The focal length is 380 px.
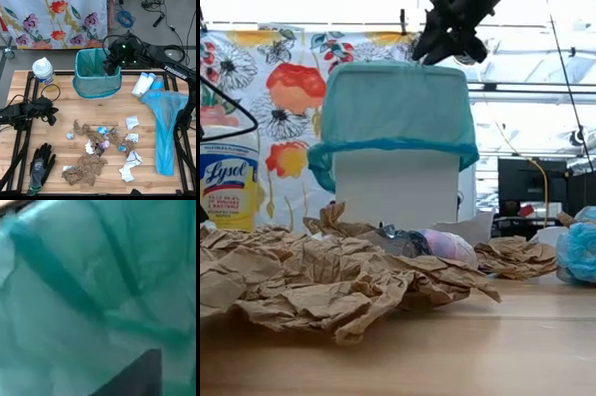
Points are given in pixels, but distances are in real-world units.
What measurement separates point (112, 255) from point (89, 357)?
7.8 cm

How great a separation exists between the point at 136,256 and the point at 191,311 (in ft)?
0.228

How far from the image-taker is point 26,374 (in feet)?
0.700

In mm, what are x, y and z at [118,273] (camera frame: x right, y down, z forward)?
(15, -18, 276)

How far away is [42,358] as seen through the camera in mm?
242

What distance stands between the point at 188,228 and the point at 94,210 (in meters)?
0.072

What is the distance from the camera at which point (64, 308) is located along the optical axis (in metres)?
0.263

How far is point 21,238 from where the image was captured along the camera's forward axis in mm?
224

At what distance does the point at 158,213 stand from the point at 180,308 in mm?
88

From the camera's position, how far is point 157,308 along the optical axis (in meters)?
0.309

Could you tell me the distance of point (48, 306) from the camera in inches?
9.95

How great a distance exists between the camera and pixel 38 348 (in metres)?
0.241

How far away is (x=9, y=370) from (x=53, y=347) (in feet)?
0.197

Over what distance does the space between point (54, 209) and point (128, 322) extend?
119 millimetres

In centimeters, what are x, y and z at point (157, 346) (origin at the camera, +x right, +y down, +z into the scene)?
(5.1, 4.1, 31.8)

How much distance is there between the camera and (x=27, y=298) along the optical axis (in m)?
0.238

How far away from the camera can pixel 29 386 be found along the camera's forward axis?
0.685 feet

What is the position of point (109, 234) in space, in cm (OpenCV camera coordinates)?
(0.9, -4.1, 25.0)
